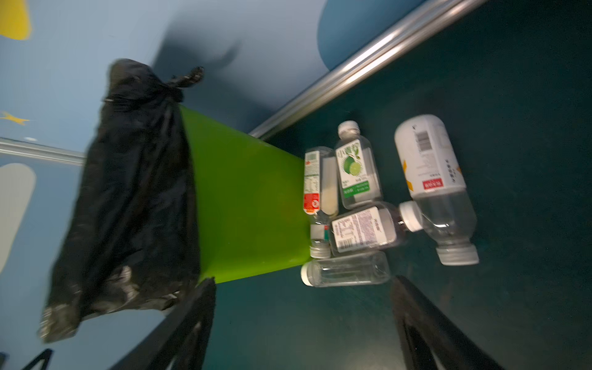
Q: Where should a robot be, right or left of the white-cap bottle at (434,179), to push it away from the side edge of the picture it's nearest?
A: right
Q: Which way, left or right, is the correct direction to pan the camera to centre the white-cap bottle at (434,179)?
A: right
